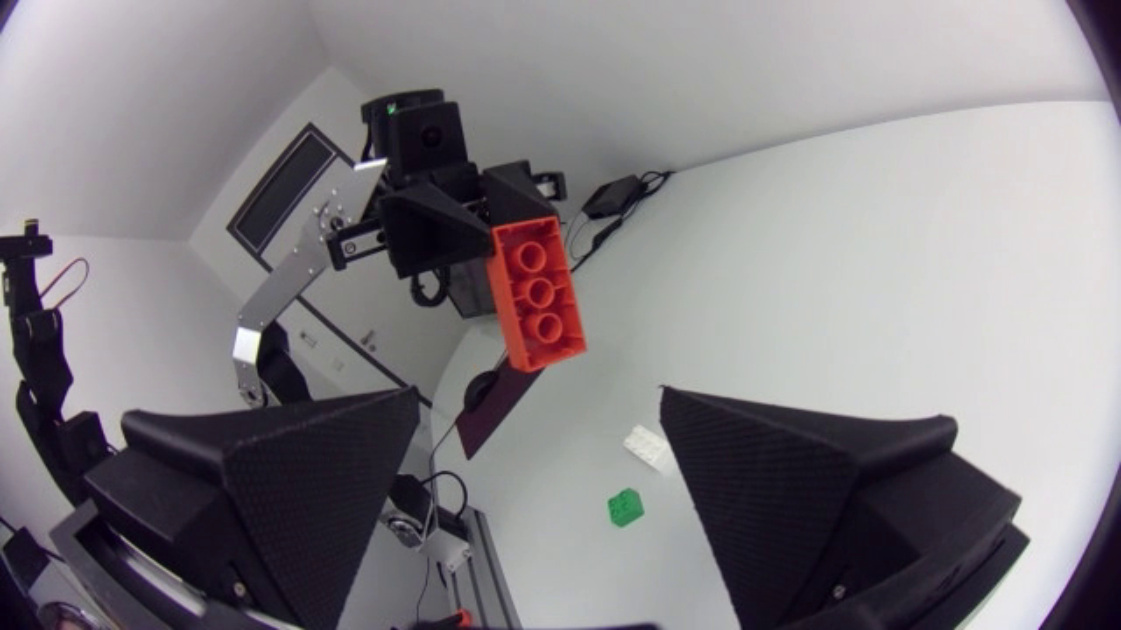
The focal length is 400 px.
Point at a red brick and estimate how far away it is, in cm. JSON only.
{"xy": [538, 293], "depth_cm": 18.2}
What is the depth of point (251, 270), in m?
2.310
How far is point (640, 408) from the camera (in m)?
0.502
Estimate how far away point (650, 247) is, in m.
0.823
